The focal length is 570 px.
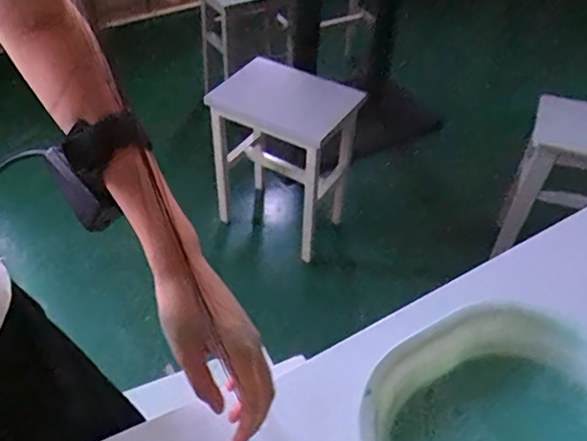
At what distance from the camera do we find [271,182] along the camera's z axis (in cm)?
170.4

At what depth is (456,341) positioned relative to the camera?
47.1cm

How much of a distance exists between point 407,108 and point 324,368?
1.375 metres

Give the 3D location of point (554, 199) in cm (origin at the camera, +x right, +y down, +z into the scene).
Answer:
(65.9, -5.2, 148.1)

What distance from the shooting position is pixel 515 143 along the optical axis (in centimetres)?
140.8

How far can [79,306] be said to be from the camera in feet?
2.877

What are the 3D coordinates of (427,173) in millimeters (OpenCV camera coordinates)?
(380, -135, 1643)

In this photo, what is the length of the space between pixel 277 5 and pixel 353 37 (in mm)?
278

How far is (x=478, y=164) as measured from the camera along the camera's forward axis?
154.9 cm

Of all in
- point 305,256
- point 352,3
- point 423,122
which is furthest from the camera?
point 352,3

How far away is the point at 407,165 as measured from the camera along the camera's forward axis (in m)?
1.694

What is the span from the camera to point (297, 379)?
54.3cm

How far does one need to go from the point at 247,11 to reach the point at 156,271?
1.805 m

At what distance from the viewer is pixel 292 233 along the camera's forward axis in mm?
1666

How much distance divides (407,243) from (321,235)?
9.74 inches

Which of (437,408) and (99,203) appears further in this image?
(437,408)

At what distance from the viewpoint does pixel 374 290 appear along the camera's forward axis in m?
1.617

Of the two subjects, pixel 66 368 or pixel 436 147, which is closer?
pixel 66 368

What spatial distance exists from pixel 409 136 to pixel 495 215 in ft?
1.239

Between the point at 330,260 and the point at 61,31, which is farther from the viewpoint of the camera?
the point at 330,260

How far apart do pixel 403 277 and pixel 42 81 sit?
1342 mm

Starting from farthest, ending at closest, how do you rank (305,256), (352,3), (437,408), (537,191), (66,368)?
(352,3) → (305,256) → (537,191) → (66,368) → (437,408)

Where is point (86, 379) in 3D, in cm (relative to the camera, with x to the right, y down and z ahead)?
(-19.7, 15.1, 53.0)
